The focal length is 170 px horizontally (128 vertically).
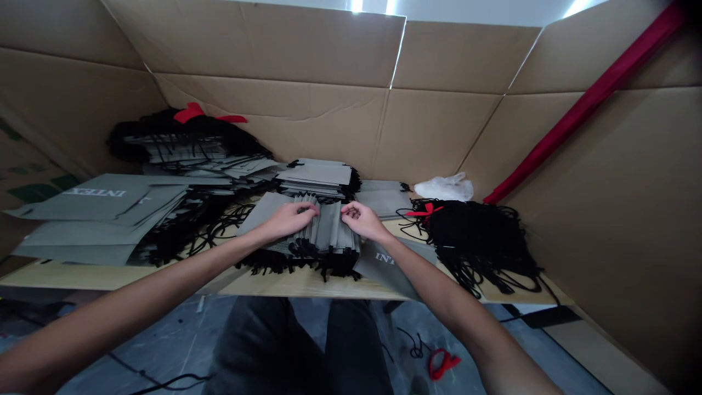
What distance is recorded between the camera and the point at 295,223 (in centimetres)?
29.9

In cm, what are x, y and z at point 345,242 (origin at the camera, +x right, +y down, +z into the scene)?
(-0.7, 12.1, 35.3)

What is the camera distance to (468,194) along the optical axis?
2.099 ft

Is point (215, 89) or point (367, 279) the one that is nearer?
point (367, 279)

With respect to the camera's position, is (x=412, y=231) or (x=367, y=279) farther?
(x=412, y=231)

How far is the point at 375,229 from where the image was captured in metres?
0.359

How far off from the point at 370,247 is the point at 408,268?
119mm

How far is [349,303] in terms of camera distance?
544 mm

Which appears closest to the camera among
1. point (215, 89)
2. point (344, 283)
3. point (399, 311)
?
point (344, 283)

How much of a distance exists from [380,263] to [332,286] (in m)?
0.119

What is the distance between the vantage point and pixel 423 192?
0.702 m

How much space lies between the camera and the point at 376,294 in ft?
1.094

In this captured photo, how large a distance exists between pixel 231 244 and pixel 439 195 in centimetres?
67.7

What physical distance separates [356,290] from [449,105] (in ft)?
2.474

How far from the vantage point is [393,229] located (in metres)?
0.508

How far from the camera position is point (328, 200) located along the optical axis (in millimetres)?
525

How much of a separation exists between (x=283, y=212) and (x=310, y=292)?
21.4 centimetres

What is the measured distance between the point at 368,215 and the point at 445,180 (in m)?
0.436

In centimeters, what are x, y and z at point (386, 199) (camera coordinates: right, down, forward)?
(13.8, 0.4, 62.7)

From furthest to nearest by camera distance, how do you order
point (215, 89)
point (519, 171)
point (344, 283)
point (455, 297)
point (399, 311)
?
point (399, 311)
point (215, 89)
point (519, 171)
point (344, 283)
point (455, 297)

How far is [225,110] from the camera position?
0.577 meters

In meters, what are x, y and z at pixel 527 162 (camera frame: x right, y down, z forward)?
(0.442, -0.119, 0.425)

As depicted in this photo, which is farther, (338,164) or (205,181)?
(338,164)
